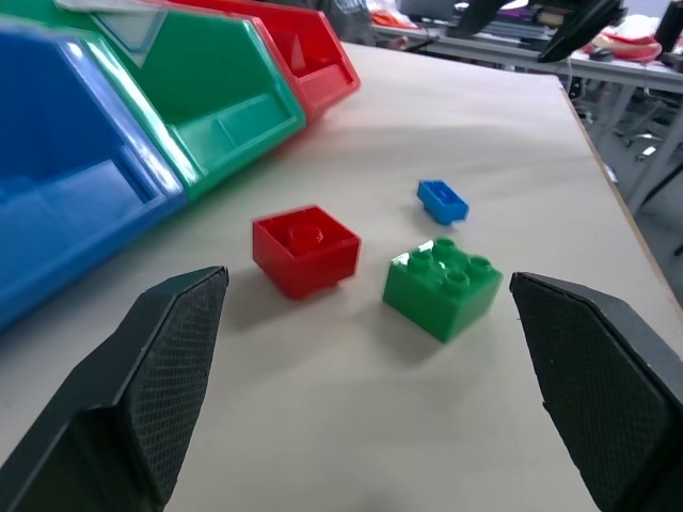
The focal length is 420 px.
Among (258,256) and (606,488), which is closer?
(606,488)

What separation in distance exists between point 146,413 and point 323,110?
27.1 centimetres

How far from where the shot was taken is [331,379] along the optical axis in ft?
0.457

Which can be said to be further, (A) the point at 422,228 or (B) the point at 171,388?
(A) the point at 422,228

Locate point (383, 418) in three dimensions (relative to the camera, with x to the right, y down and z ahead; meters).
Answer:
(0.013, 0.050, 0.129)

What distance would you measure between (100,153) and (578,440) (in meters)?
0.172

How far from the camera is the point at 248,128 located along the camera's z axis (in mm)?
218

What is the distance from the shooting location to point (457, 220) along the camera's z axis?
0.760 ft

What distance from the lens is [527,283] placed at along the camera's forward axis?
0.098 metres

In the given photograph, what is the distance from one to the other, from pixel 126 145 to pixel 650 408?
0.543 ft

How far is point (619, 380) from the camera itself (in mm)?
66

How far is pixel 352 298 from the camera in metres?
0.175

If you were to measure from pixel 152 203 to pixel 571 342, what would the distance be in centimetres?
13.9

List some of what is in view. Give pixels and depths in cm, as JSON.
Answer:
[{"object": "red block", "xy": [305, 250], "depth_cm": 16.5}]

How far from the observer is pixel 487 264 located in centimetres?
16.6

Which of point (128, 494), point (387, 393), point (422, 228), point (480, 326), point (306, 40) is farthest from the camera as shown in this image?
point (306, 40)

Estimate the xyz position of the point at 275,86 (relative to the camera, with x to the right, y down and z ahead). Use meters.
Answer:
(-0.039, -0.102, 0.250)

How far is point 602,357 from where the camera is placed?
7.0 centimetres
